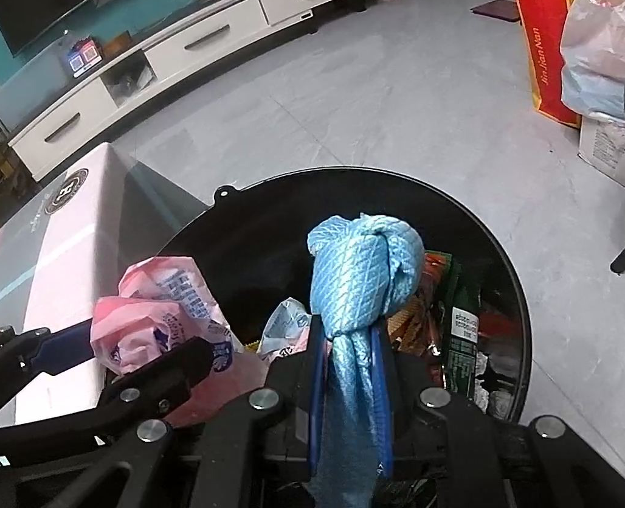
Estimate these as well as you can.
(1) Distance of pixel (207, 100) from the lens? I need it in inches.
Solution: 61.0
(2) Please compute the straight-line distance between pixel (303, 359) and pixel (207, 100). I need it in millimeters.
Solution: 1686
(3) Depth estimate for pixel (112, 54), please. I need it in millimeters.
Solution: 1403
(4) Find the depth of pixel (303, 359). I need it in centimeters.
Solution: 9.8
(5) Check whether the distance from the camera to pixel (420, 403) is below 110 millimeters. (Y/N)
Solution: Y
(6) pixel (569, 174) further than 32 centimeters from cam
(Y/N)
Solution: Y
